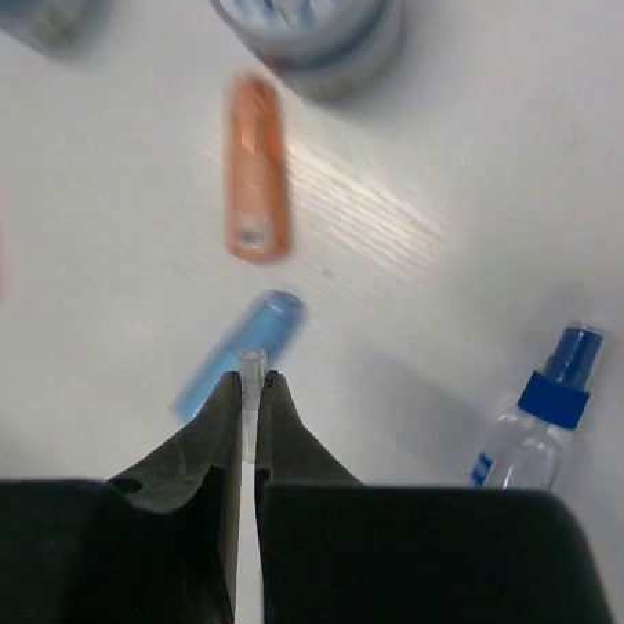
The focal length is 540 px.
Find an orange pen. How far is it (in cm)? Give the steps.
Location: (258, 227)
Endpoints: (258, 78), (258, 260)
Span in pixels = 260 - 78 = 182 px
Real span ~ 8.3 cm
Distance = focal length * real span / span in pixels = 540 * 8.3 / 182 = 24.6 cm
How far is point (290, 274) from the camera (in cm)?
25.7
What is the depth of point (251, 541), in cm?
4.6
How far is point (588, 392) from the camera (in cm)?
20.2
